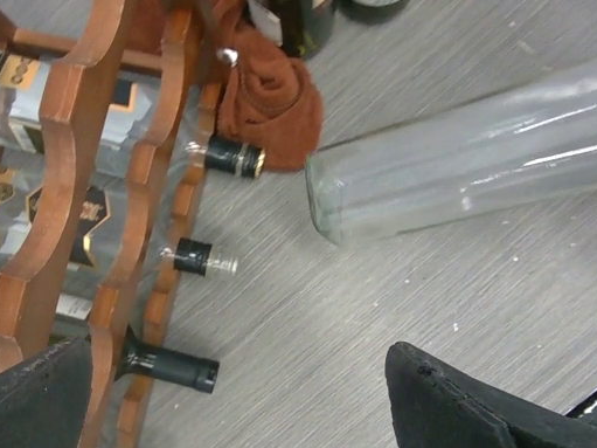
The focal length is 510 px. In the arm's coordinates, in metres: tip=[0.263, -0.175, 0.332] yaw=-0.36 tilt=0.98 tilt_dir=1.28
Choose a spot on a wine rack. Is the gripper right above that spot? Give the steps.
Wine rack: at (89, 63)
Spot straight below the gripper: (281, 337)
Error right in the picture ≈ -0.074 m
Error up in the picture ≈ 0.124 m
Picture right, in the arm's axes = (cos(yaw), sin(yaw)) = (cos(-0.36), sin(-0.36)) = (0.936, -0.352)
Picture up, in the arm's axes = (-sin(yaw), cos(yaw)) = (0.352, 0.936)
Move = error right * picture right + error up * picture up = -0.074 * (0.936, -0.352) + 0.124 * (0.352, 0.936) = (-0.026, 0.142) m
New position = tip + move = (0.263, -0.175) + (-0.026, 0.142) = (0.237, -0.033) m
Length of the move = sqrt((-0.026)^2 + 0.142^2) = 0.144 m
Lined up (within 0.02 m)? 0.144 >= 0.02, so no
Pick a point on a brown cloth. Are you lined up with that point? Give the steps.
Brown cloth: at (271, 110)
Spot straight below the gripper: (281, 337)
Error right in the picture ≈ -0.005 m
Error up in the picture ≈ 0.197 m
Picture right, in the arm's axes = (cos(yaw), sin(yaw)) = (cos(-0.36), sin(-0.36)) = (0.936, -0.352)
Picture up, in the arm's axes = (-sin(yaw), cos(yaw)) = (0.352, 0.936)
Move = error right * picture right + error up * picture up = -0.005 * (0.936, -0.352) + 0.197 * (0.352, 0.936) = (0.065, 0.186) m
New position = tip + move = (0.263, -0.175) + (0.065, 0.186) = (0.328, 0.011) m
Length of the move = sqrt(0.065^2 + 0.186^2) = 0.197 m
Lined up (within 0.02 m)? 0.197 >= 0.02, so no
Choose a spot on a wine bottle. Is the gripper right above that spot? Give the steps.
Wine bottle: at (294, 22)
Spot straight below the gripper: (281, 337)
Error right in the picture ≈ 0.017 m
Error up in the picture ≈ 0.252 m
Picture right, in the arm's axes = (cos(yaw), sin(yaw)) = (cos(-0.36), sin(-0.36)) = (0.936, -0.352)
Picture up, in the arm's axes = (-sin(yaw), cos(yaw)) = (0.352, 0.936)
Move = error right * picture right + error up * picture up = 0.017 * (0.936, -0.352) + 0.252 * (0.352, 0.936) = (0.105, 0.230) m
New position = tip + move = (0.263, -0.175) + (0.105, 0.230) = (0.368, 0.055) m
Length of the move = sqrt(0.105^2 + 0.230^2) = 0.253 m
Lined up (within 0.02 m)? 0.253 >= 0.02, so no
